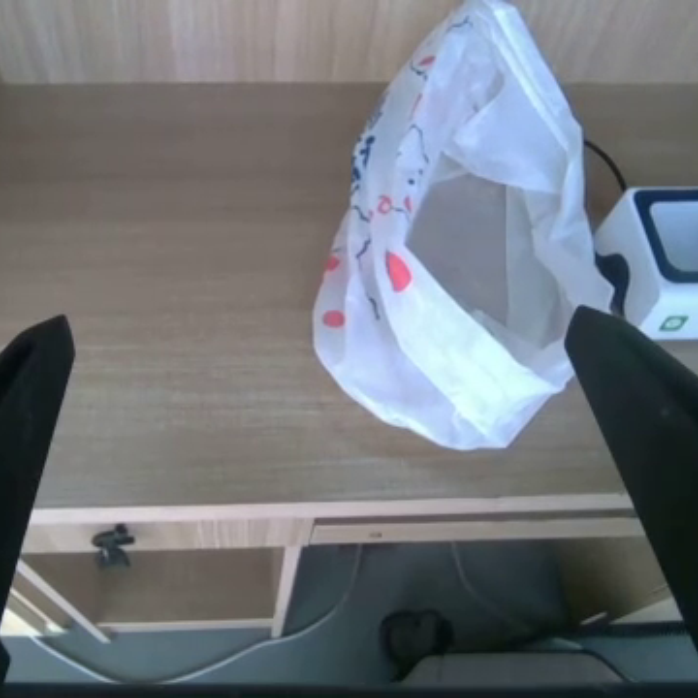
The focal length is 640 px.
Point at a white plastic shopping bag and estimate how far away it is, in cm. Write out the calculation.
Pixel: (462, 253)
Edge pixels: (349, 192), (595, 255)
Span in pixels = sqrt((595 - 349)^2 + (255 - 192)^2) = 254 px
Physical span ≈ 19.7 cm
Distance = focal length * physical span / span in pixels = 640 * 19.7 / 254 = 49.6 cm
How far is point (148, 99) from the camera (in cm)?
63.0
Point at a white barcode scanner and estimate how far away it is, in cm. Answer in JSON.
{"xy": [695, 262], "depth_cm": 45.9}
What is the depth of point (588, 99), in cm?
64.7
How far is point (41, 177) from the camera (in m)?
0.566
